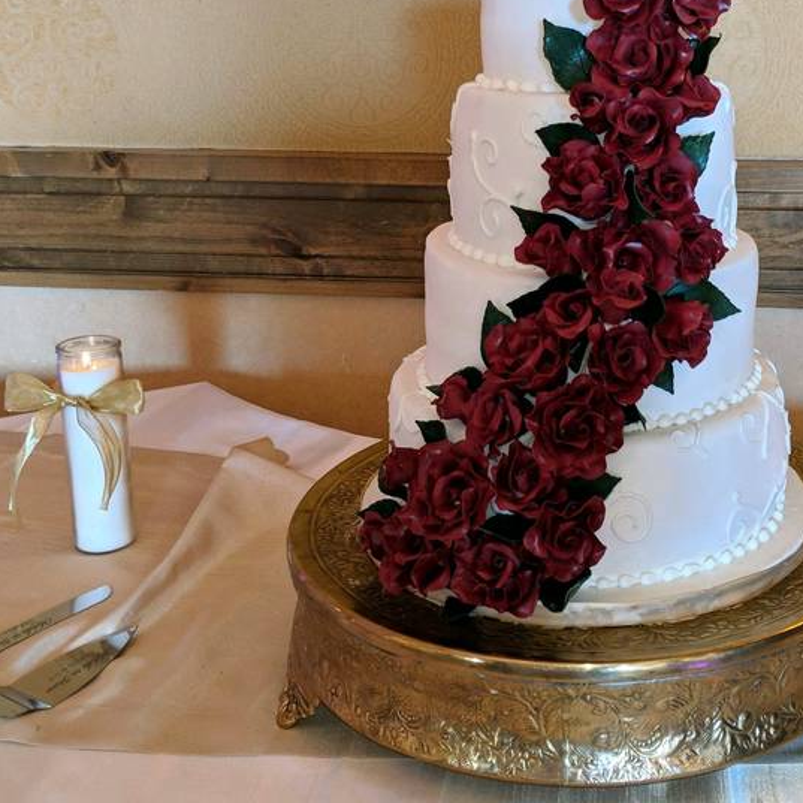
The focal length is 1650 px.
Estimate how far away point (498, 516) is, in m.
1.209
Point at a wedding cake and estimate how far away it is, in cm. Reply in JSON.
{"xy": [594, 299], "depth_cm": 117.2}
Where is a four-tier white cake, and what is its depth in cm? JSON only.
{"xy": [712, 417], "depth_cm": 127.8}
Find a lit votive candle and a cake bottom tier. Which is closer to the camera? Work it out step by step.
Lit votive candle: at (82, 452), depth ≈ 154.0 cm
Cake bottom tier: at (676, 491), depth ≈ 124.8 cm
Depths: 124.8 < 154.0
Answer: cake bottom tier
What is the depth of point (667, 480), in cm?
124.4
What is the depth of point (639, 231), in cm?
117.6
